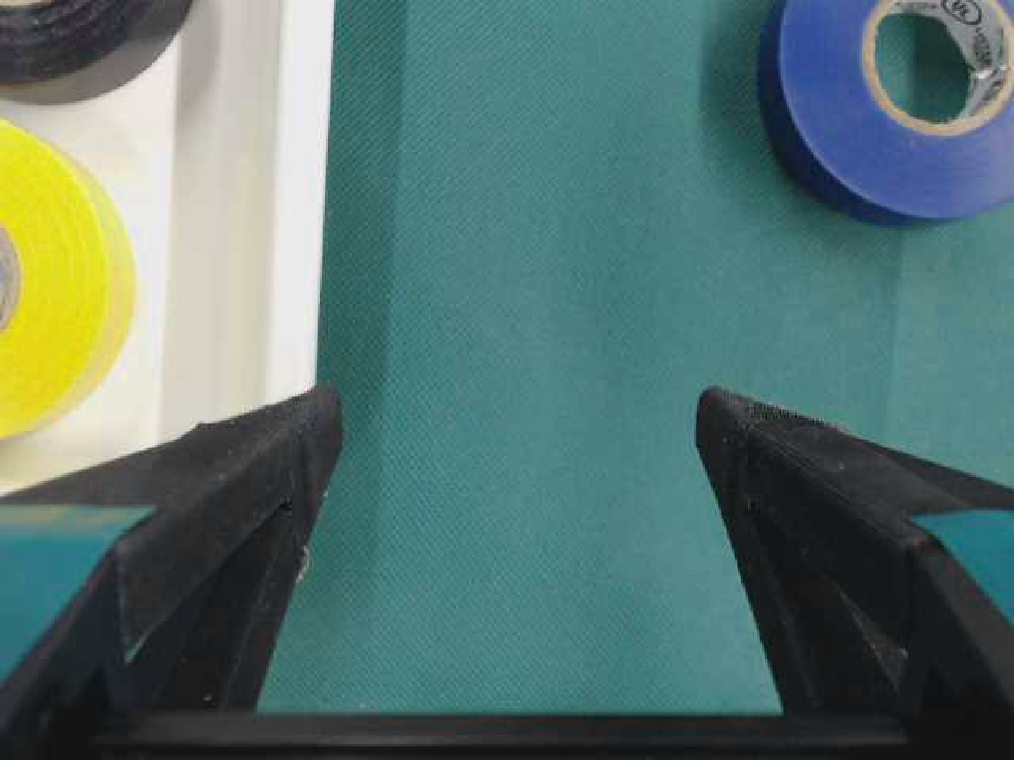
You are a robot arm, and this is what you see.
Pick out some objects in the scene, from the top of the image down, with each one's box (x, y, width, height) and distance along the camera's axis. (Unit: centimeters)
blue tape roll: [759, 0, 255, 225]; 22.7 cm
white tray: [0, 0, 334, 492]; 23.7 cm
yellow tape roll: [0, 120, 135, 319]; 21.7 cm

